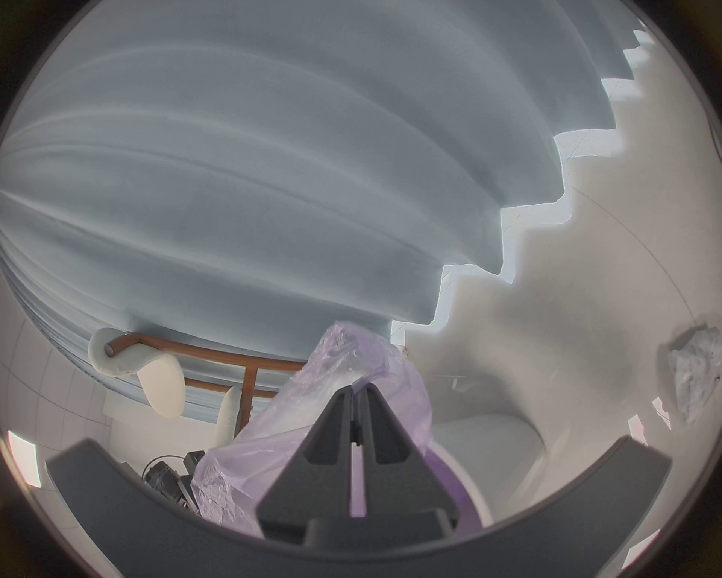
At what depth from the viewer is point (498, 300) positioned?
0.325m

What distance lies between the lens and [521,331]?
0.894 ft

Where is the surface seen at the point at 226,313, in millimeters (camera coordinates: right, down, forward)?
(-283, 47, 361)

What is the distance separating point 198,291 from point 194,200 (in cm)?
20.5

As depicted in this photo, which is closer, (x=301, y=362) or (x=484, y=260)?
(x=484, y=260)

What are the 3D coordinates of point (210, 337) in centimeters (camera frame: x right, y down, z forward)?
(-31.3, 9.7, 34.2)

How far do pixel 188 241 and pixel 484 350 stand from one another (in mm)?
529

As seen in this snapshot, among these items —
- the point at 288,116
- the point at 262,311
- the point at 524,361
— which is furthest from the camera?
the point at 262,311

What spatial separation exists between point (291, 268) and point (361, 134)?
0.662 ft

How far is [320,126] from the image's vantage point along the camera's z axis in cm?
15.1

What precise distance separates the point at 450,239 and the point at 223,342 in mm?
465

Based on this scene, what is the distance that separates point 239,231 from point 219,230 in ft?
0.100

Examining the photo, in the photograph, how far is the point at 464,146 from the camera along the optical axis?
0.206 meters

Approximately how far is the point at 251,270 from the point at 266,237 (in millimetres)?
53

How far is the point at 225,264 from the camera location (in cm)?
24.2

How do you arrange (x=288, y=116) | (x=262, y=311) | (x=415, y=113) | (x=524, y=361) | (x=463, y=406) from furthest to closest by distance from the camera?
1. (x=262, y=311)
2. (x=463, y=406)
3. (x=524, y=361)
4. (x=415, y=113)
5. (x=288, y=116)

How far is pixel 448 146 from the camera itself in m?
0.215

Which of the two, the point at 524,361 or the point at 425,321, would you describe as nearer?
the point at 524,361

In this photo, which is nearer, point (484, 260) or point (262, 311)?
point (484, 260)

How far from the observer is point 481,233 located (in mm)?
270

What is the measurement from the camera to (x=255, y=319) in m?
0.389

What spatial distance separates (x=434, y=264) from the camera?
0.414 meters

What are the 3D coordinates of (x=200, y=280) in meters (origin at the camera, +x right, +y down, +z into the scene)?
(-0.337, -0.021, 0.340)
